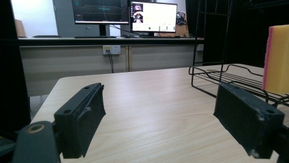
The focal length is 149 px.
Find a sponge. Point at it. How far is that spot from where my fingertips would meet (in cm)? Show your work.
Where the fingertips would meet: at (157, 91), depth ≈ 11.4 cm
Sponge: at (277, 61), depth ≈ 24.8 cm
Ahead = object depth - fingertip depth = 24.8 - 11.4 = 13.4 cm
Right of the fingertips ≈ 21.5 cm
Down from the fingertips ≈ -4.2 cm
Total distance = √(ahead² + right² + down²) = √(13.4² + 21.5² + (-4.2)²) = 25.7 cm
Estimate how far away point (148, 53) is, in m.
1.529
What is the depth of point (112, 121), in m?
0.242
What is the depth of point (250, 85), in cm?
40.1
